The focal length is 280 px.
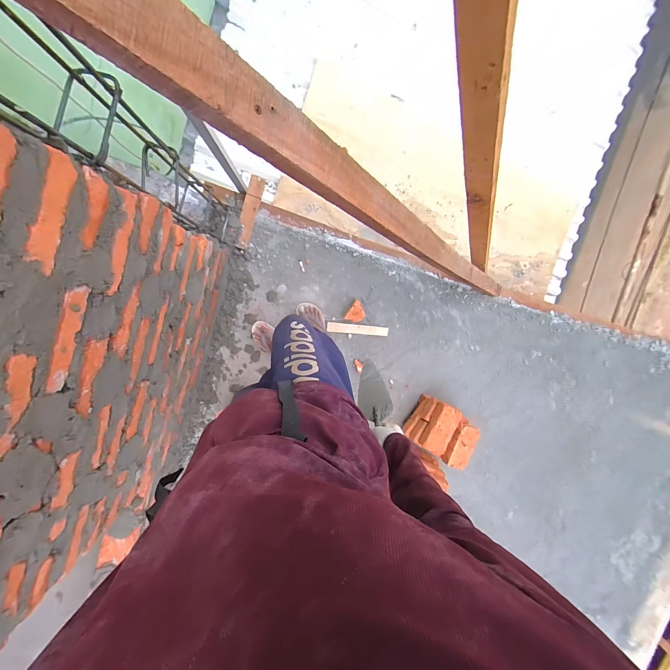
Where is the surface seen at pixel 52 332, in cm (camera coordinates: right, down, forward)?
(-41.6, -0.3, 41.9)

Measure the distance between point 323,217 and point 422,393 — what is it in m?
1.459

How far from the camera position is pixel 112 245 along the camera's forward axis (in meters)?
0.488

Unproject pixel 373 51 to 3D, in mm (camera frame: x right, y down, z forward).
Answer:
(254, -1859, 1862)

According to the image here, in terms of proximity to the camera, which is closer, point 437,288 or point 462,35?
point 462,35

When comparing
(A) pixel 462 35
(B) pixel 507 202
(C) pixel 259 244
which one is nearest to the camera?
(A) pixel 462 35

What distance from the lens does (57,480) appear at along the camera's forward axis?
0.523 metres

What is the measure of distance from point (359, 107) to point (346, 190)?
201.0 cm

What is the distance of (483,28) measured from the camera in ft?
1.101

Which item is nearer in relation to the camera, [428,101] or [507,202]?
[428,101]

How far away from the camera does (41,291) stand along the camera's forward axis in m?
0.383

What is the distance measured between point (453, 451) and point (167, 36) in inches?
54.26

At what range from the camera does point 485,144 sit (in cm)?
46.4

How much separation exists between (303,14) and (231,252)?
1845mm

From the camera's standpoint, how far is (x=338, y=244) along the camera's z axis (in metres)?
1.225

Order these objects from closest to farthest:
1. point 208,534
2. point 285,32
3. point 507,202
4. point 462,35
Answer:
point 208,534 → point 462,35 → point 285,32 → point 507,202

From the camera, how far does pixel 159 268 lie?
653 millimetres

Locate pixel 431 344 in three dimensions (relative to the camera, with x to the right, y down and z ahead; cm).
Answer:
(45.1, 4.3, 133.5)

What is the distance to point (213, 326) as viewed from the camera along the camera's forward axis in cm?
119.1

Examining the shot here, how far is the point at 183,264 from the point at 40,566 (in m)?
0.694

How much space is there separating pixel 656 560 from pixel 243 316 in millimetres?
2687

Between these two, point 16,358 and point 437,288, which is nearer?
point 16,358

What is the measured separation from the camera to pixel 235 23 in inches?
70.10
